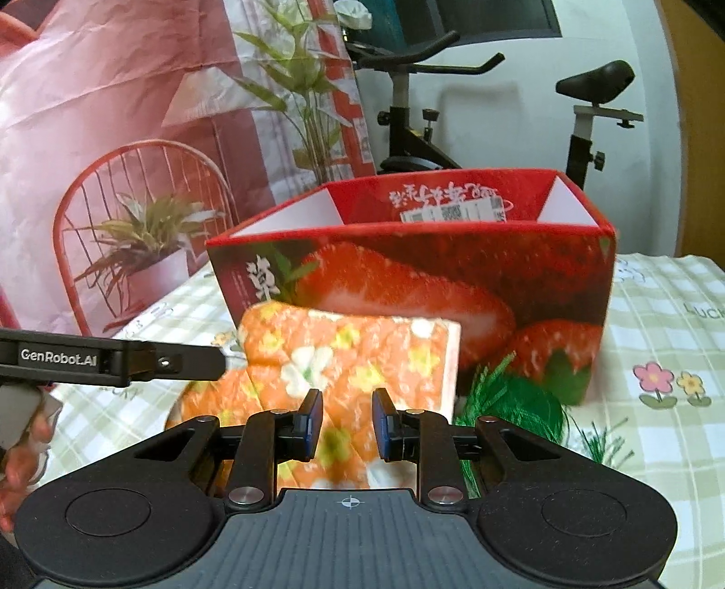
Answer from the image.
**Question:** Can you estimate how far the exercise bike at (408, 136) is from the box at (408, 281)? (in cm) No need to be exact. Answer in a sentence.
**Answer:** The box at (408, 281) and the exercise bike at (408, 136) sit about 97 centimetres from each other.

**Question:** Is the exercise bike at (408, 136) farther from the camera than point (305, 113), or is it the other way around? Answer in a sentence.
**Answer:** Of the exercise bike at (408, 136) and point (305, 113), the more remote from the camera is the exercise bike at (408, 136).

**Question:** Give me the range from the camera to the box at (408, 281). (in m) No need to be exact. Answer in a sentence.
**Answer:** In this image, the depth of the box at (408, 281) is roughly 0.21 metres.

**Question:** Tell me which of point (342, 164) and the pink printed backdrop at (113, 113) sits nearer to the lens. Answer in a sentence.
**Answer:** In the depth comparison of point (342, 164) and the pink printed backdrop at (113, 113), the closer one is the pink printed backdrop at (113, 113).

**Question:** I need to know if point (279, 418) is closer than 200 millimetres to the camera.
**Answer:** Yes

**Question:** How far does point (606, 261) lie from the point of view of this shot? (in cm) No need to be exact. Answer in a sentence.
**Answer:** The distance between the lens and point (606, 261) is 14 centimetres.

